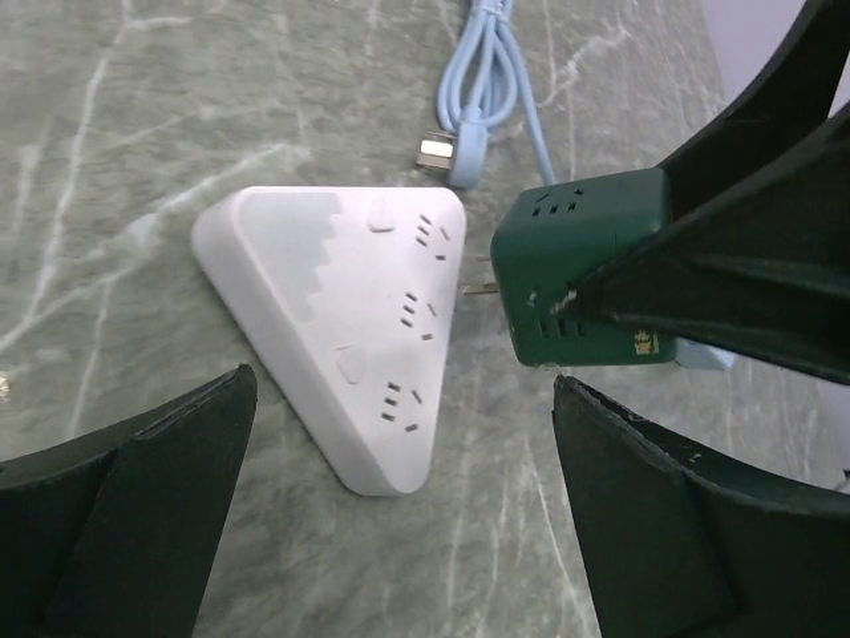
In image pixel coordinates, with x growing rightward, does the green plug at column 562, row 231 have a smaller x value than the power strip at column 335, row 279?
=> no
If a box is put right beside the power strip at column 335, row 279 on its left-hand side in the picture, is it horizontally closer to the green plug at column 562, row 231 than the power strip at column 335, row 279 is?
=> no
